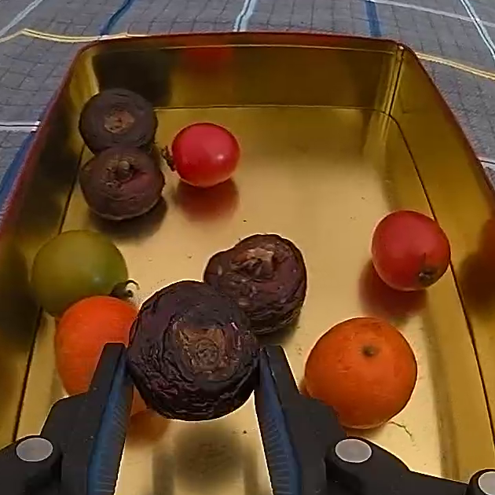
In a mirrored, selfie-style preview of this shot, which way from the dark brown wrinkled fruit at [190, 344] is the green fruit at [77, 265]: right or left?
right
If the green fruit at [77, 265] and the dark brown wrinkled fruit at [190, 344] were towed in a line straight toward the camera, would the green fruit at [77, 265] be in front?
no
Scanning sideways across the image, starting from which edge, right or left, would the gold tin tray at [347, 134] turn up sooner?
right
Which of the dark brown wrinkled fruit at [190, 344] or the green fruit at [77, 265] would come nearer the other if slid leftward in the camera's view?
the dark brown wrinkled fruit
